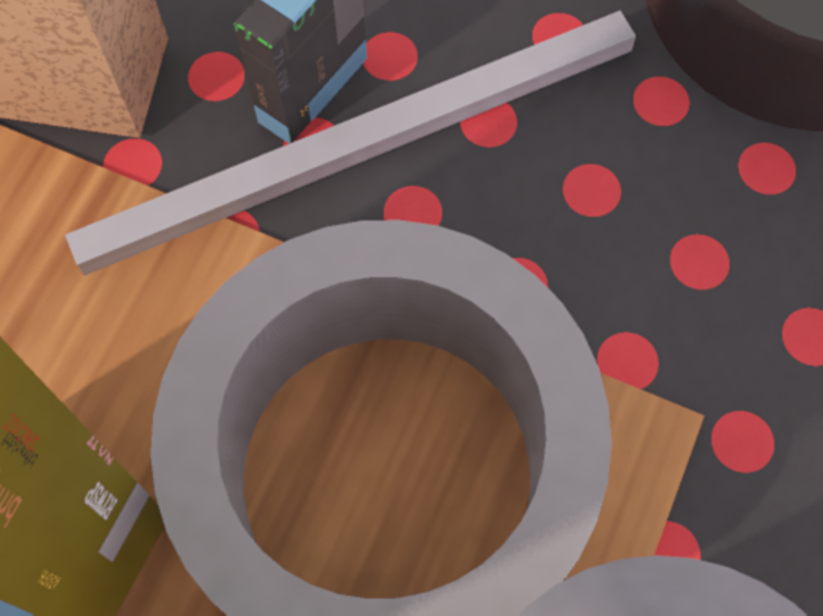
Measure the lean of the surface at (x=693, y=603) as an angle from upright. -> 27°
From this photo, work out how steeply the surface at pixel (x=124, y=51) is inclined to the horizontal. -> 90°
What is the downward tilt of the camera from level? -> 70°
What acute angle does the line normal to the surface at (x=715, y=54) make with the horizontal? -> 0°
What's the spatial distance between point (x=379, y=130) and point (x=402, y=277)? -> 0.073 m
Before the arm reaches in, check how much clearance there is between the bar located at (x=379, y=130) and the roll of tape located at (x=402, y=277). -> 0.035 m
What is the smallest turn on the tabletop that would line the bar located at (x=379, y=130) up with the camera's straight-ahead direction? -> 66°
